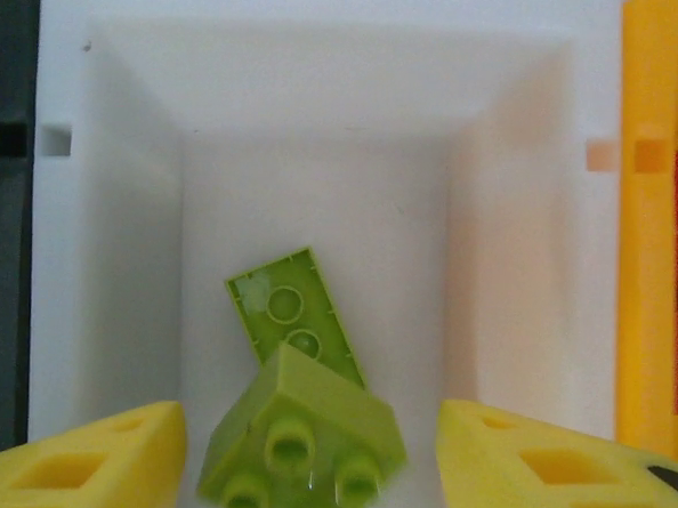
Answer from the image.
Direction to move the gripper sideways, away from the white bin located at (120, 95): right.
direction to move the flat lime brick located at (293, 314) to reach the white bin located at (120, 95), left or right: left
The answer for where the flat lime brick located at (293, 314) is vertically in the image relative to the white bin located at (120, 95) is down.
